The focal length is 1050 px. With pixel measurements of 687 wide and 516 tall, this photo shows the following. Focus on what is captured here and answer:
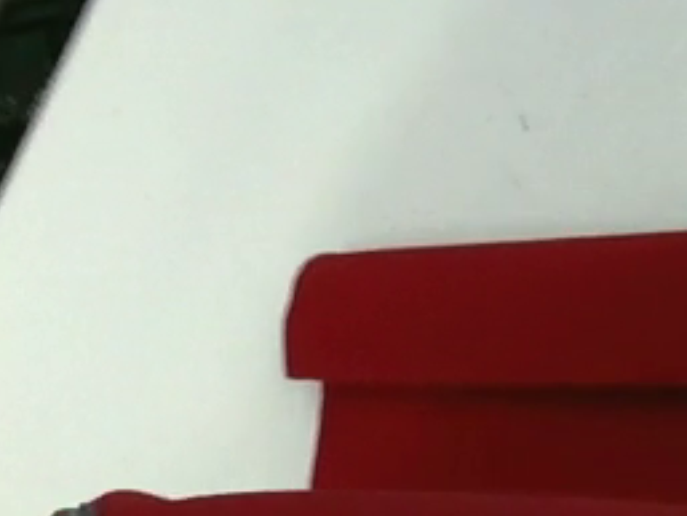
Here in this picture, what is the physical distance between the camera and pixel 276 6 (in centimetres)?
39.4

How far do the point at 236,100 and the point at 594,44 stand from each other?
4.99 inches

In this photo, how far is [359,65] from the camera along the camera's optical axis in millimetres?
373

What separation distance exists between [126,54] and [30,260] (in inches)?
3.67

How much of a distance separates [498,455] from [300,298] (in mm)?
82

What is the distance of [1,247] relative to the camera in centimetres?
43.7

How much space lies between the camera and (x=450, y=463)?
31.2 centimetres

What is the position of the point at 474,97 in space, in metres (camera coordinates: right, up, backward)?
(0.040, 0.050, -0.351)

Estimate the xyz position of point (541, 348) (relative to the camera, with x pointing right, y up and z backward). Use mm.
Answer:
(53, -25, -297)

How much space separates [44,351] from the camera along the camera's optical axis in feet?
1.363

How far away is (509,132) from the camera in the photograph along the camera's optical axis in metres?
0.344

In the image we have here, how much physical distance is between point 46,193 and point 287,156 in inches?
4.59

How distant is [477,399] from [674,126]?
9.5 centimetres

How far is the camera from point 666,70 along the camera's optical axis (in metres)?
0.327

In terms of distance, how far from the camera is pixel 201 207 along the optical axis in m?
0.392

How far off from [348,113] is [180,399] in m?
0.118

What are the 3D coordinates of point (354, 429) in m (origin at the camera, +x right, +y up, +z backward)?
(0.003, -0.054, -0.333)

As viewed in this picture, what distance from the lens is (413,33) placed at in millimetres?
366
